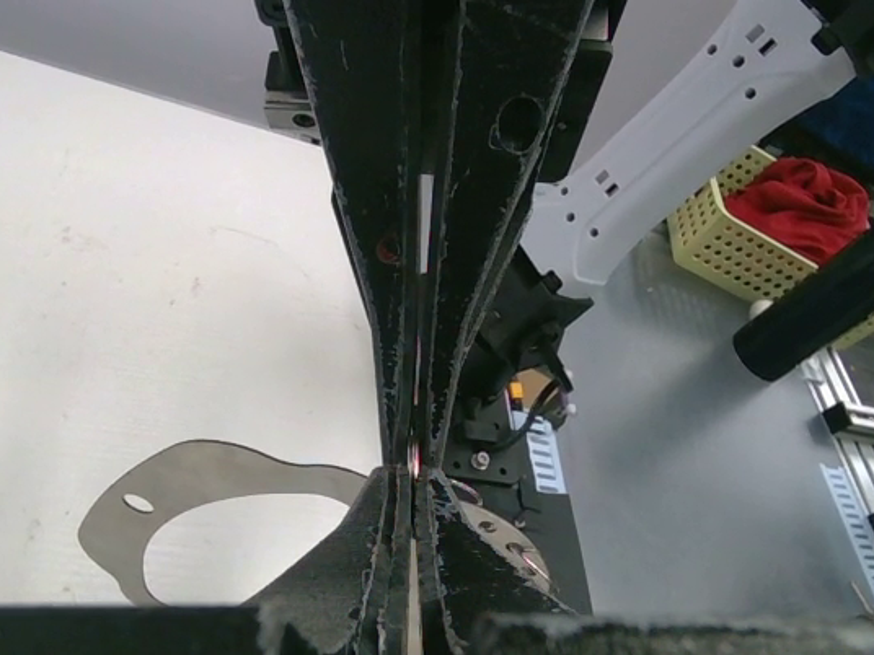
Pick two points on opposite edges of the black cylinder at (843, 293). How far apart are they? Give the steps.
Real size ≈ 6.3 cm
Edges: (825, 265), (861, 320)
Size in the image = sqrt((861 - 825)^2 + (320 - 265)^2) = 66 px
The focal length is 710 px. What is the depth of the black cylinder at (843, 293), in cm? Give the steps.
Depth = focal length * real size / size in the image = 710 * 6.3 / 66 = 67.8 cm
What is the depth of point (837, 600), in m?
0.64
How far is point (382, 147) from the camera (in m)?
0.13
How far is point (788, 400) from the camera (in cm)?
77.5
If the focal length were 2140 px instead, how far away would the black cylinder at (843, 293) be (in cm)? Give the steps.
Depth = focal length * real size / size in the image = 2140 * 6.3 / 66 = 204.3 cm
